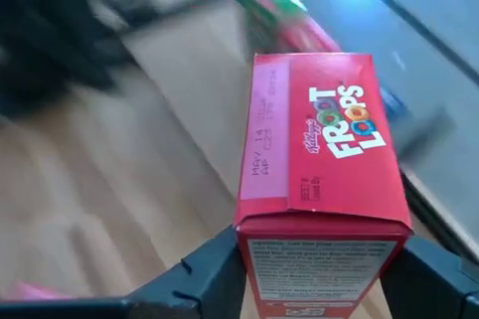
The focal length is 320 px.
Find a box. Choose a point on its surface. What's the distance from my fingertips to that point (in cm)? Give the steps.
Where the fingertips would meet: pixel (315, 233), depth ≈ 10.9 cm
Box: pixel (323, 218), depth ≈ 7.6 cm
Ahead = object depth - fingertip depth = 7.6 - 10.9 = -3.3 cm
Right of the fingertips ≈ -0.1 cm
Down from the fingertips ≈ -0.9 cm
Straight-line distance = √(ahead² + right² + down²) = √((-3.3)² + (-0.1)² + (-0.9)²) = 3.4 cm
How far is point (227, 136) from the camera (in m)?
0.444
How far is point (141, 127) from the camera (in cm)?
49.3
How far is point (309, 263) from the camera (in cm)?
9.0
